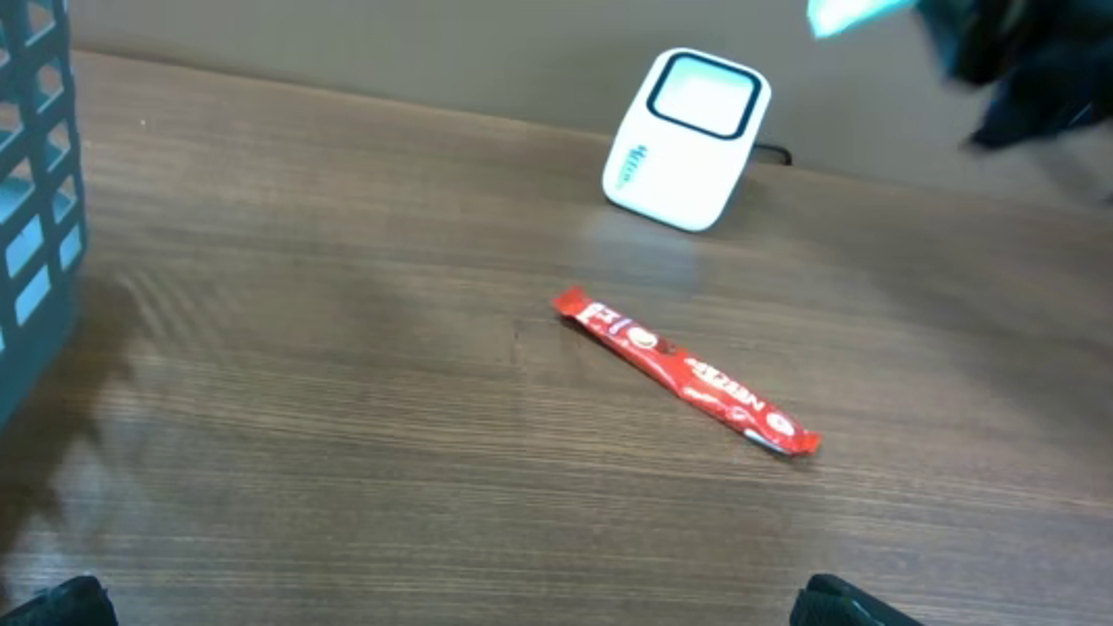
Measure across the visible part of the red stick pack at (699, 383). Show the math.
Physical span ≈ 15.6 cm
Edge pixels: (558, 299), (812, 451)
Apparent span = √((812 - 558)² + (451 - 299)²) = 296 px
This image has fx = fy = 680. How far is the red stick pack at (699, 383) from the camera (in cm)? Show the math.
Distance from the camera = focal length × physical span / apparent span = 680 × 15.6 / 296 = 35.8 cm
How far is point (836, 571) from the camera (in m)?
0.294
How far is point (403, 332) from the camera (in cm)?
35.8
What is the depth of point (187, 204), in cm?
41.0
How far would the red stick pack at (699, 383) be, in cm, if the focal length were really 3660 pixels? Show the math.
Distance from the camera = focal length × physical span / apparent span = 3660 × 15.6 / 296 = 192.9 cm
